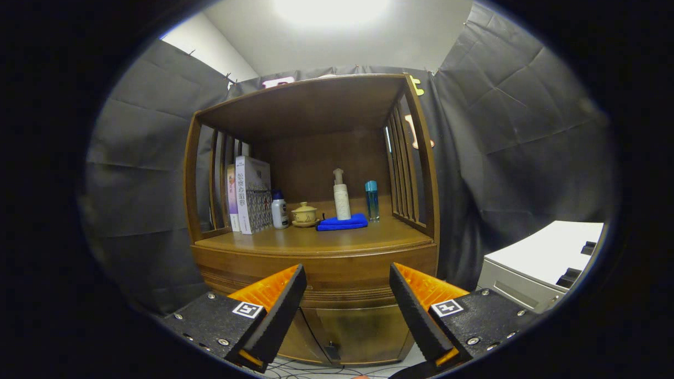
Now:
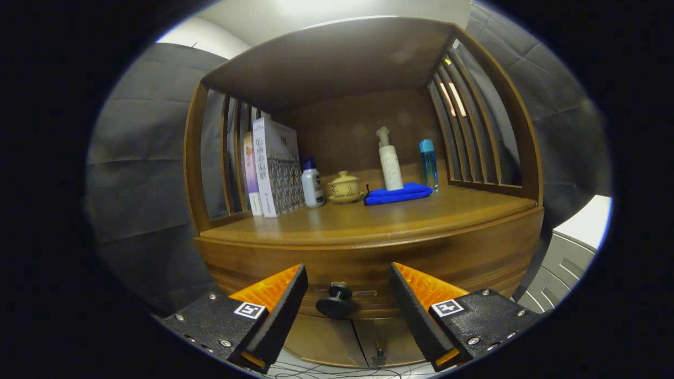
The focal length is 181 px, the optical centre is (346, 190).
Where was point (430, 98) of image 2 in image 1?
[384, 140]
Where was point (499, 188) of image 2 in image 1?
[415, 224]
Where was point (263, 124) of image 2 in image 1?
[244, 162]
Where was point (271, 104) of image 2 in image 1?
[251, 138]
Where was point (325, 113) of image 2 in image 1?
[295, 149]
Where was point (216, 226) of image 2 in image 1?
[206, 237]
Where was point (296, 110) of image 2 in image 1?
[272, 144]
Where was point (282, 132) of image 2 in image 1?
[258, 167]
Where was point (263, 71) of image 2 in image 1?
[247, 116]
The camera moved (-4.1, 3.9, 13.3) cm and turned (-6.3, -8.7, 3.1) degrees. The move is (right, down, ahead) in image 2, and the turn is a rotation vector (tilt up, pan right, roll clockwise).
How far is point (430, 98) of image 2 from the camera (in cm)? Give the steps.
Match in image 1: (384, 140)
Lens distortion: too large to triangulate
Estimated depth ≈ 45.0 cm
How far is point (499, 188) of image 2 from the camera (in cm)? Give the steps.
Match in image 1: (415, 224)
Lens distortion: too large to triangulate
Estimated depth ≈ 23.0 cm
